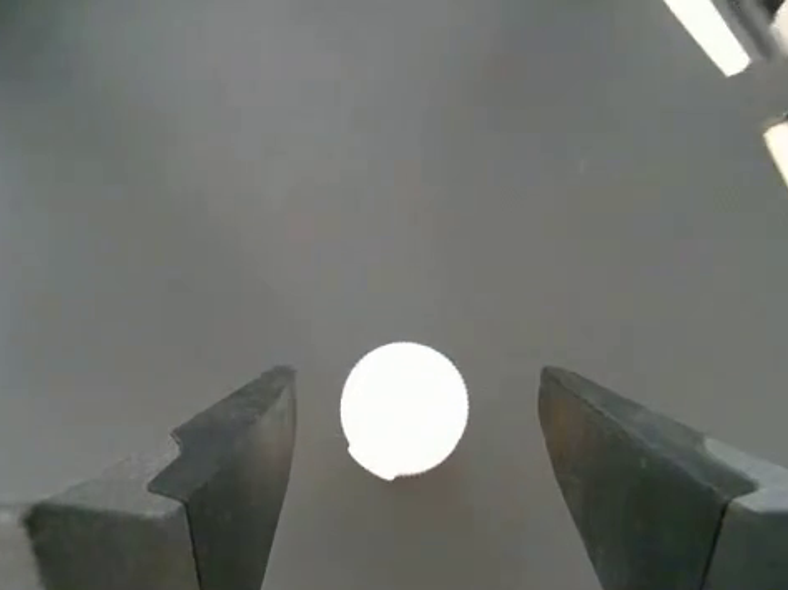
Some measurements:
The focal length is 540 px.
1. What's the cap's width (m)?
0.028
